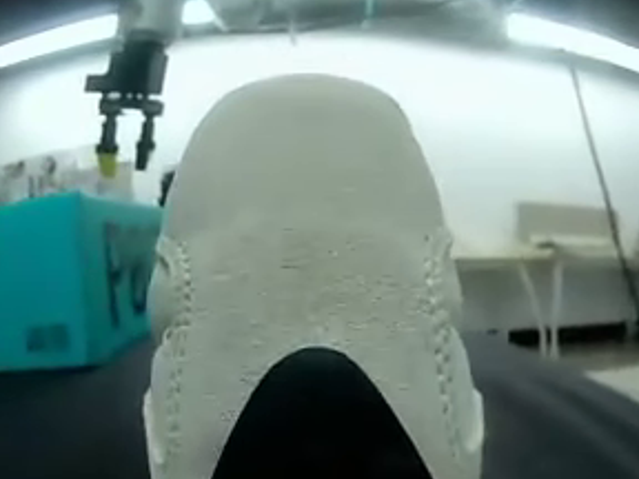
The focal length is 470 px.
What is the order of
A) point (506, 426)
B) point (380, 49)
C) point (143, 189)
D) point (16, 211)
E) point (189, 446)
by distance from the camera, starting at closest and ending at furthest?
1. point (189, 446)
2. point (506, 426)
3. point (16, 211)
4. point (143, 189)
5. point (380, 49)

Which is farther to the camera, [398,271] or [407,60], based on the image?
[407,60]

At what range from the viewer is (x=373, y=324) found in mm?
86

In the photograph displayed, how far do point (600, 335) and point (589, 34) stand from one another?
96.28 inches

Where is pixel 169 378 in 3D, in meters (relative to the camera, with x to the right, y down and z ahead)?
(-0.030, 0.027, 0.087)

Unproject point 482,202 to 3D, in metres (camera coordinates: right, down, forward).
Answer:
(1.166, -0.301, 3.263)

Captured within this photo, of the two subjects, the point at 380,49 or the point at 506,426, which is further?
the point at 380,49

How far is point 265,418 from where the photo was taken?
7.5 centimetres

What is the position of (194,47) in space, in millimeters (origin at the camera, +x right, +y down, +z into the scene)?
(-890, -1438, 3148)

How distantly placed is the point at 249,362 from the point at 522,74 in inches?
153.53

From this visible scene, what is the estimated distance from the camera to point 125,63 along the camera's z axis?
0.57 m

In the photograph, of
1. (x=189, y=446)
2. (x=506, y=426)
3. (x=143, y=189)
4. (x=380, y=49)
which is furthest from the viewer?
(x=380, y=49)

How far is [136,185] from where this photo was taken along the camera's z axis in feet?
9.62

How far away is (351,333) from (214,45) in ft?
11.45

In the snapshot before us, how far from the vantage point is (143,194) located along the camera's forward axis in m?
2.94

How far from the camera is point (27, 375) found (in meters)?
0.35

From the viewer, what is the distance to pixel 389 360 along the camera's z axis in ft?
0.28

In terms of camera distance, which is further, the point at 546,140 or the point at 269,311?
the point at 546,140

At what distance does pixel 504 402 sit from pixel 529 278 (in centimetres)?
313.9

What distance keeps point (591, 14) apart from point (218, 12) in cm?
344.6

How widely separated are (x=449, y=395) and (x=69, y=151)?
3523 mm

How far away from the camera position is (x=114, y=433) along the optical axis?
22.1cm

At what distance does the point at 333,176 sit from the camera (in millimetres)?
93
